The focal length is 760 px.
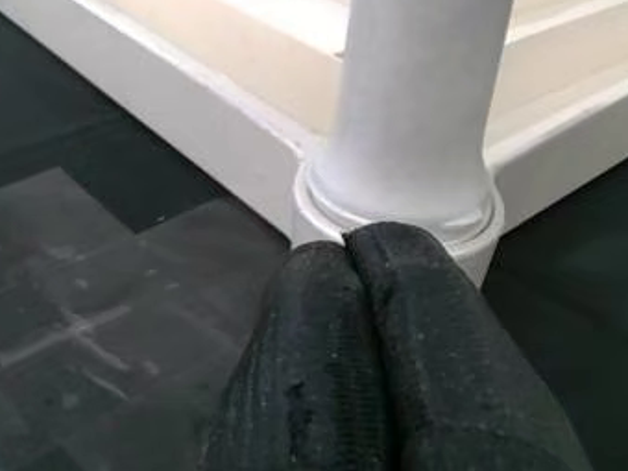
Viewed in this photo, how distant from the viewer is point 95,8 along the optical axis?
255 mm

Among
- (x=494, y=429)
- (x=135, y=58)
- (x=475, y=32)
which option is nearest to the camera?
(x=494, y=429)

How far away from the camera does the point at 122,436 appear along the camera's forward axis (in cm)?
15.9

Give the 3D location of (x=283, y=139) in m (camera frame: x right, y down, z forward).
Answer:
(-0.008, -0.025, 0.195)

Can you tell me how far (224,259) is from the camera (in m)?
0.21

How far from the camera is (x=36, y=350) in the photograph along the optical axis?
17.6cm

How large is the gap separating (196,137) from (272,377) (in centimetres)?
17.3

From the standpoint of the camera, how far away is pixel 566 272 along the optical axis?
0.697 ft

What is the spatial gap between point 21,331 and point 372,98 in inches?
3.96

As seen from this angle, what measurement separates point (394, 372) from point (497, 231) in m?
0.11

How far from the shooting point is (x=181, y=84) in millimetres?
226

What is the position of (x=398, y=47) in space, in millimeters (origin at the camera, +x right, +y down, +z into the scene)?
(16, -36, 141)

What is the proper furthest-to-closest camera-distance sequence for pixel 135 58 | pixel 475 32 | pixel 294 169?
pixel 135 58
pixel 294 169
pixel 475 32

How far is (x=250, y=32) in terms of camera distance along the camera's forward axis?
0.25 metres

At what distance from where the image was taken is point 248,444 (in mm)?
63

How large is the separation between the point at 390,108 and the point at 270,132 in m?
0.06

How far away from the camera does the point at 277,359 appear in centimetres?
6.9

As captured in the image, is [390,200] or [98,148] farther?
[98,148]

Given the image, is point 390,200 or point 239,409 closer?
point 239,409

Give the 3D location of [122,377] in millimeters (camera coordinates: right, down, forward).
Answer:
(-43, 32, 172)

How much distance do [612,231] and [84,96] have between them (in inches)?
7.40

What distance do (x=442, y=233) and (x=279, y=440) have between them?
0.11 meters
